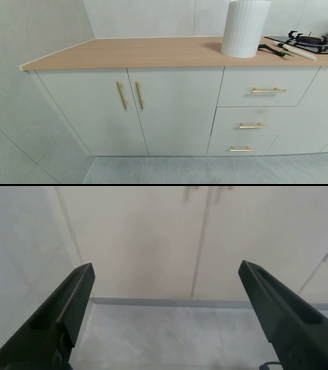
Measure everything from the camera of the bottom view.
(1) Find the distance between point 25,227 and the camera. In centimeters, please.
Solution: Roughly 41.8 centimeters.
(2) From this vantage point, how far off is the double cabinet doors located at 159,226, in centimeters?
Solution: Roughly 56.8 centimeters.
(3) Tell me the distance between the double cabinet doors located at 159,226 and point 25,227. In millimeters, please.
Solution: Roughly 334 millimeters.
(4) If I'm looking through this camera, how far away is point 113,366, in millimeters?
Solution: Roughly 700 millimeters.
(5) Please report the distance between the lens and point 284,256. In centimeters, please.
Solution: Roughly 64.0 centimeters.
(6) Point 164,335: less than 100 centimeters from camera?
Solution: Yes.
